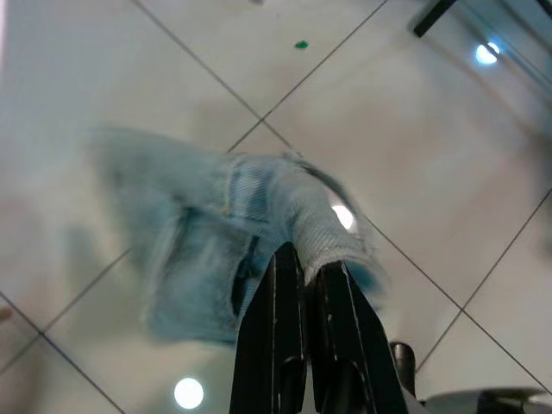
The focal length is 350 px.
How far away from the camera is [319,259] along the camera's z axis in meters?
0.09

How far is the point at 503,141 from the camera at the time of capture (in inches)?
34.29

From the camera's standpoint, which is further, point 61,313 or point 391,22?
point 391,22

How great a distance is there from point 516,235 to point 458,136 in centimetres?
27.1

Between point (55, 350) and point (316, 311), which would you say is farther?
point (55, 350)

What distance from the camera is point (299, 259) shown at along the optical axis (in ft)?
0.30

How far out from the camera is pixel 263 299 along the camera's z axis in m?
0.08

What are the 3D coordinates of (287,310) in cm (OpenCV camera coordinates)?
(0.2, 2.3, 7.6)

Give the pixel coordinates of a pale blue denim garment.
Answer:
(234,250)

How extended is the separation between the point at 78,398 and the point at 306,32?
92.3 centimetres

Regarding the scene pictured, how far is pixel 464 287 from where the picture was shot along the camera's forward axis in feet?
2.50

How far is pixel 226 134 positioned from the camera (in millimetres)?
776

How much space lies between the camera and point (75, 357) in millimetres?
655

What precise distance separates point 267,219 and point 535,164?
38.85 inches

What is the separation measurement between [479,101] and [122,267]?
0.93 meters

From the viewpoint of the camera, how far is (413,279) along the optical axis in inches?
29.72

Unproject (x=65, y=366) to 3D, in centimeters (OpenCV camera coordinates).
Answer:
(-39.8, 30.3, 65.0)

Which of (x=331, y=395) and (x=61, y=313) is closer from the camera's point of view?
(x=331, y=395)
